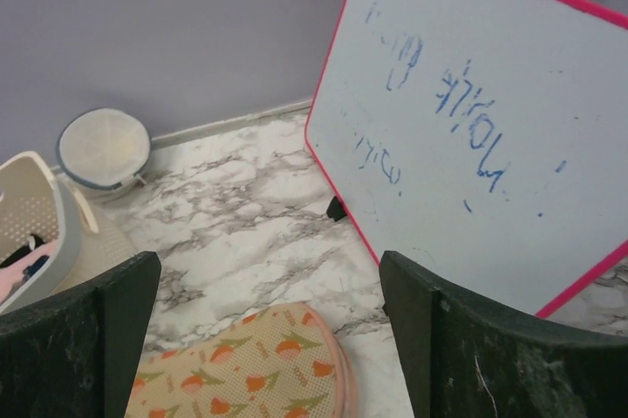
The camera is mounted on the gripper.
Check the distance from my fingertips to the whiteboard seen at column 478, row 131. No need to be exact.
Distance is 25 cm.
